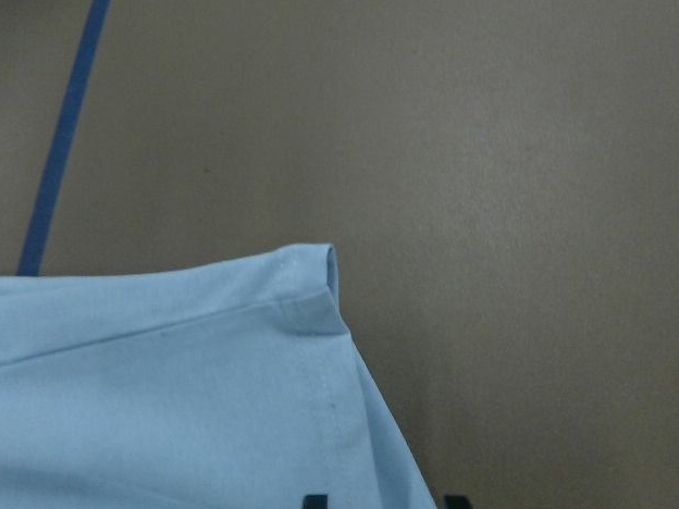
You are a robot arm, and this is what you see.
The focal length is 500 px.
### Let me know the depth of the point at 247,484. Measure in millimetres.
185 mm.

### What is the distance between the camera and the point at 432,82 in millimetres?
251 mm.

### What's the distance between the point at 652,82 and the point at 25,136 in millimetres?
312 mm.

### Find the distance between the point at 25,136 and the camera. Measure in millimetres.
251 mm.

### Looking at this photo, what's the depth of the point at 220,184 in millimetres?
237 mm.

### How far is the point at 514,389 from me, looking through this camera in millimetres?
198 mm.

